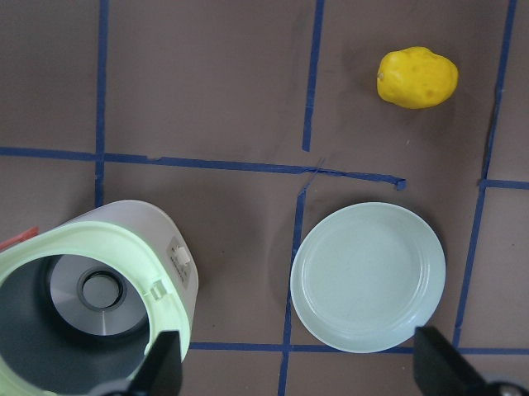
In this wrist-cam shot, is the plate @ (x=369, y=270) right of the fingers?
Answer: yes
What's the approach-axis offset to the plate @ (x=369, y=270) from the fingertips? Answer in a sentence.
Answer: The axial distance from the jaws to the plate @ (x=369, y=270) is 0.332 metres.
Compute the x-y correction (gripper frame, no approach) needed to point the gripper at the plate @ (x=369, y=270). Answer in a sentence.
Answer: In the gripper's own frame, pointing the fingers straight at the plate @ (x=369, y=270) calls for a shift of 0.121 metres right and 0.073 metres down.
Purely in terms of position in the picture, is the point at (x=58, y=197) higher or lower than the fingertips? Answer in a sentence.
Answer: In the picture, the point at (x=58, y=197) appears higher than the fingertips.
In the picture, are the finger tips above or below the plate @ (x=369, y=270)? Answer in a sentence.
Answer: In the picture, the finger tips are below the plate @ (x=369, y=270).
